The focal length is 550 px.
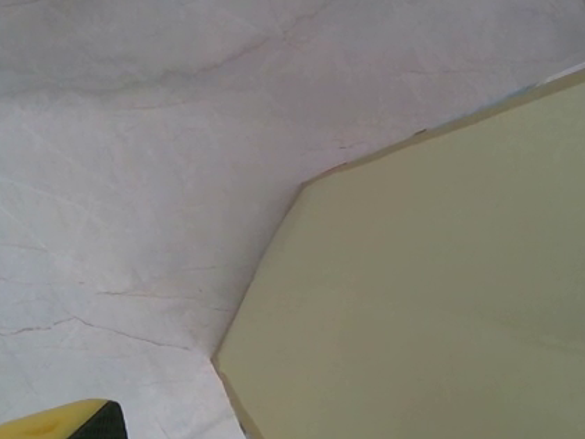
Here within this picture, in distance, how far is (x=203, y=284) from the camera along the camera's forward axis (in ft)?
0.962

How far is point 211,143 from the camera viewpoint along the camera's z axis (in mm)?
300

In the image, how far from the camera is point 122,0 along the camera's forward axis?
0.969ft

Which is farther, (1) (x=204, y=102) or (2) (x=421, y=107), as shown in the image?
(2) (x=421, y=107)

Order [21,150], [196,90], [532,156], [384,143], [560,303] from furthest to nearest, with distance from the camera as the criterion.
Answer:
[384,143], [196,90], [21,150], [532,156], [560,303]

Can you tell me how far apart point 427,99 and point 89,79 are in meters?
0.194

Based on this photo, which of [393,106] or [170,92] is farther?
[393,106]

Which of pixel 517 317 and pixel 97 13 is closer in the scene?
pixel 517 317

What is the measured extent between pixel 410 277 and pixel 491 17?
283 millimetres

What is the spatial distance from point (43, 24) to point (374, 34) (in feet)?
0.604

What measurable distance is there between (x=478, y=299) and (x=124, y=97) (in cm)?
24.1

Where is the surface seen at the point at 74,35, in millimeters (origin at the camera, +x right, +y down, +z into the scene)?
(-114, -96, 288)

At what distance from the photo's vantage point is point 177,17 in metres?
0.302

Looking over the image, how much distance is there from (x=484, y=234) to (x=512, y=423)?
0.140 ft

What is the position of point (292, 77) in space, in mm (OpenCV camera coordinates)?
(0, -82, 314)

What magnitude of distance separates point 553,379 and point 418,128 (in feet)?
0.889

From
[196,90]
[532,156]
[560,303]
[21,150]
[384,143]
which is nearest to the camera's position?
[560,303]

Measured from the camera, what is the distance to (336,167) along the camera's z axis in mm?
283

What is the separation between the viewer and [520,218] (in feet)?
0.335

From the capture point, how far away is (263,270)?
28.4cm

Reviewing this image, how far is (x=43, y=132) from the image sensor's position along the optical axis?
0.921 feet

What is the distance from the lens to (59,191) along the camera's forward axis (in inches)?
11.03

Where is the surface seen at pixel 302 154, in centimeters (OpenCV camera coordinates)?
(0.6, -3.7, 31.2)
